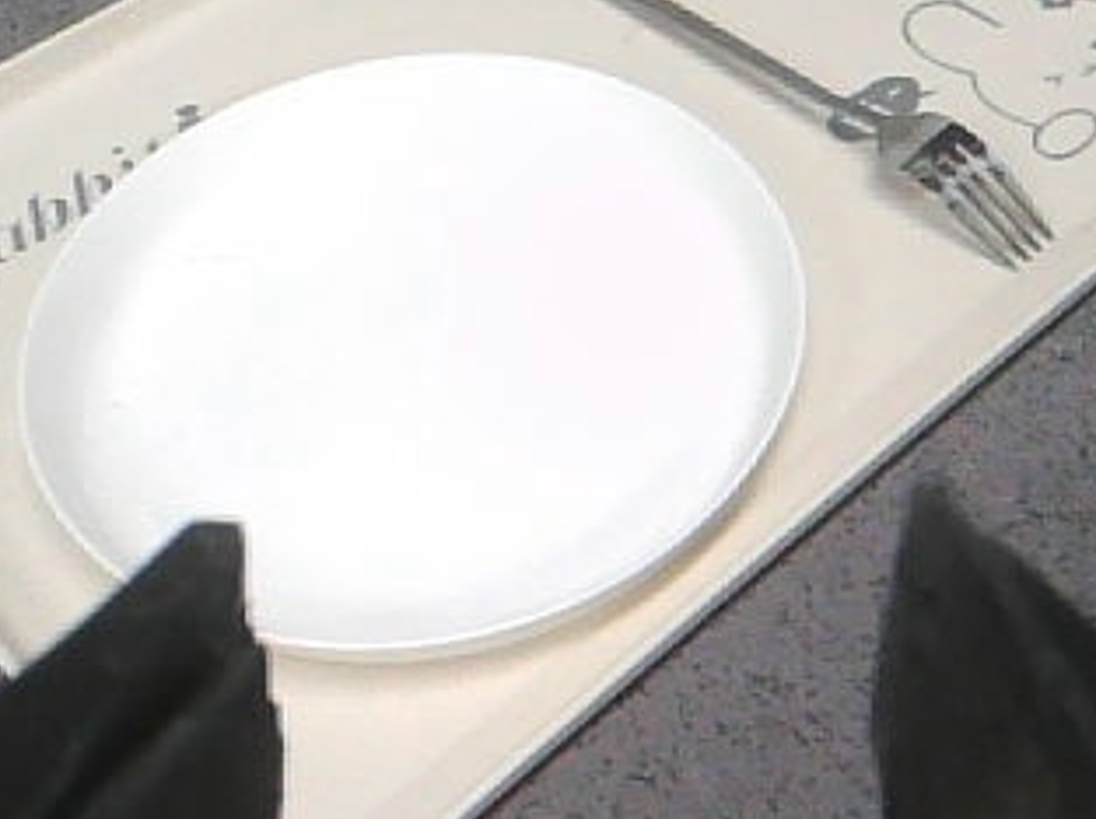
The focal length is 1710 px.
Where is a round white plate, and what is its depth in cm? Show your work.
Position in the image: (435, 320)
Opposite edges: (26, 357), (800, 357)
Size in pixels = 800 - 26 = 774 px
Real size ≈ 17.9 cm
Distance from the camera = focal length * real size / size in pixels = 1710 * 17.9 / 774 = 39.5 cm
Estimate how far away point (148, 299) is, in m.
0.43
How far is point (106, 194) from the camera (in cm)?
43.4
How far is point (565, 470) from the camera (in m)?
0.39
